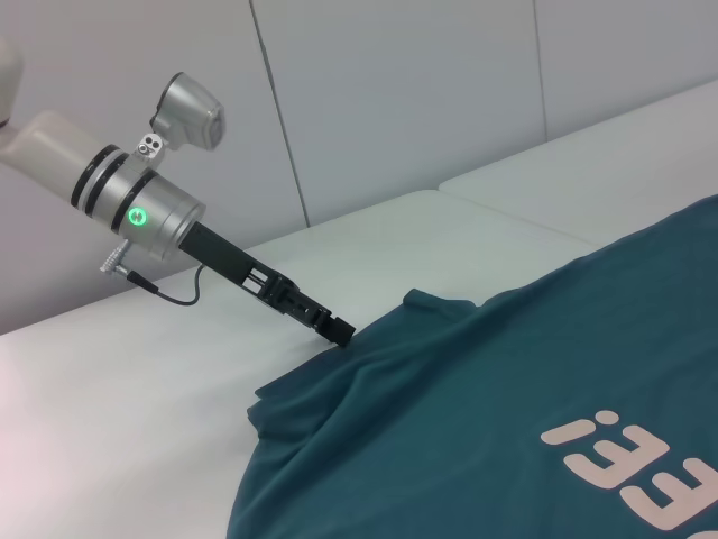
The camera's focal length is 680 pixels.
(1) Depth of point (210, 254) from the viewer? (Unit: mm)
Solution: 493
(2) Verify: point (223, 144) has smaller depth from the camera than point (659, 314). True or false?
Solution: false
(3) distance camera point (381, 204)
(Unit: mm)
Solution: 929
(4) how far point (659, 314) from point (267, 239)
(Unit: mm)
Solution: 534
